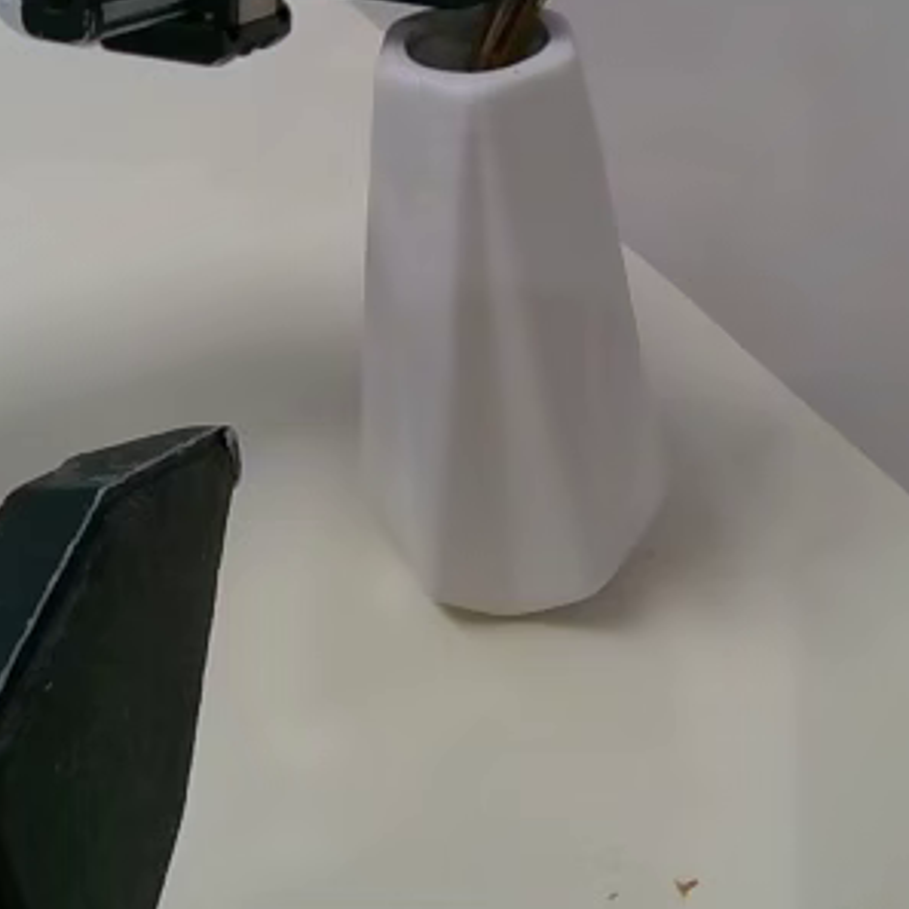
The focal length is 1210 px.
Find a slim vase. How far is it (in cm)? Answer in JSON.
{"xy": [497, 335], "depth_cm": 26.5}
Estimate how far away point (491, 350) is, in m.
0.27
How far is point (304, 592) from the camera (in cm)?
33.0
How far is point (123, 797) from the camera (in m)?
0.07
